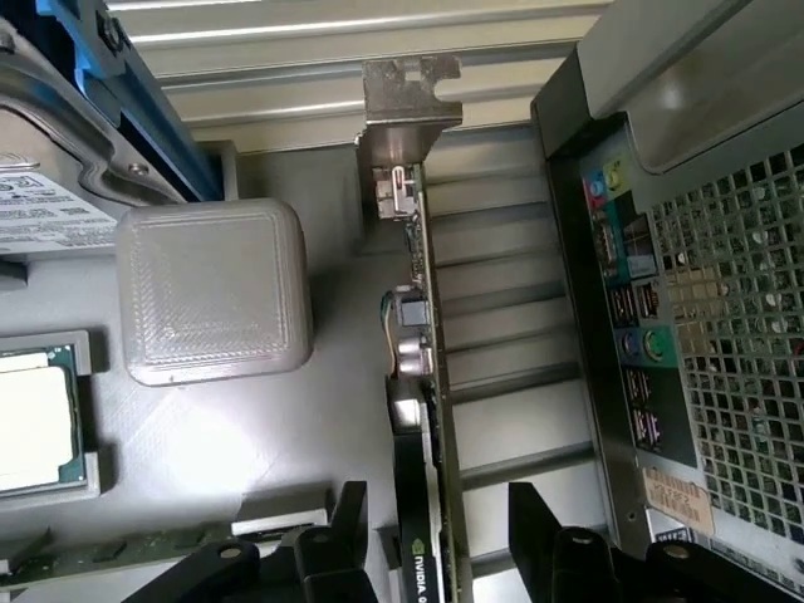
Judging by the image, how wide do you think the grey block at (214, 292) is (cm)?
Roughly 2.9 cm.
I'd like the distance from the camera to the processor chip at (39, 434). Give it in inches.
Roughly 7.3 in.
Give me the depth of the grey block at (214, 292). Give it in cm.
Roughly 7.8 cm.
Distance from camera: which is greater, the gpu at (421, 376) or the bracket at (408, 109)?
The gpu.
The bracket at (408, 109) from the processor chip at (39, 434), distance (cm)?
Roughly 18.5 cm.
